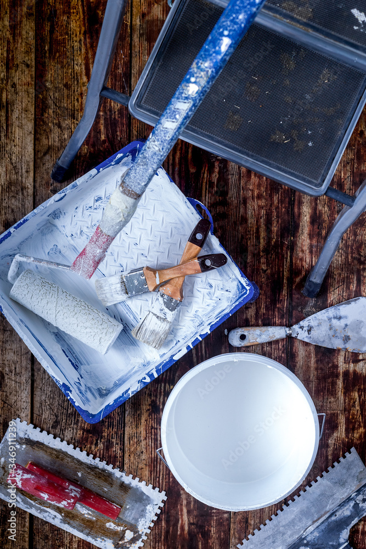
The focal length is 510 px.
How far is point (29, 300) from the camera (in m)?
0.864
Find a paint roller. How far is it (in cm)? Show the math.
Pixel: (66, 311)
Endpoints: (15, 281), (114, 340)
Size in pixels = √((114 − 15)² + (340 − 281)²) = 115 px
True size ≈ 19.5 cm
Distance = focal length × true size / size in pixels = 510 × 19.5 / 115 = 86.5 cm
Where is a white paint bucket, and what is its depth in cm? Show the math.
Pixel: (239, 431)
Endpoints: (168, 399), (311, 463)
Size in pixels = √((311 − 168)² + (463 − 399)²) = 157 px
True size ≈ 26.7 cm
Distance = focal length × true size / size in pixels = 510 × 26.7 / 157 = 86.7 cm
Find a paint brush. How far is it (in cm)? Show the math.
Pixel: (149, 279)
Endpoints: (96, 294), (220, 258)
Size in pixels = √((220 − 96)² + (294 − 258)²) = 129 px
True size ≈ 21.7 cm
Distance = focal length × true size / size in pixels = 510 × 21.7 / 129 = 85.8 cm
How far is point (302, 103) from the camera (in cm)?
71.4
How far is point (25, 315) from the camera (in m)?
0.885
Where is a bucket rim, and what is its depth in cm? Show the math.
Pixel: (215, 363)
Endpoints: (210, 505), (253, 353)
Size in pixels = √((253 − 210)² + (505 − 353)²) = 158 px
True size ≈ 24.9 cm
Distance = focal length × true size / size in pixels = 510 × 24.9 / 158 = 80.4 cm
